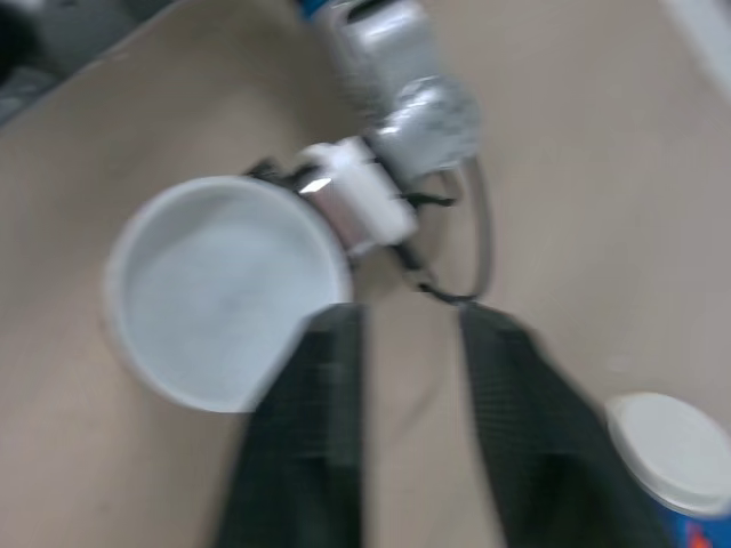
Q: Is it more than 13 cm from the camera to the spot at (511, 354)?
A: no
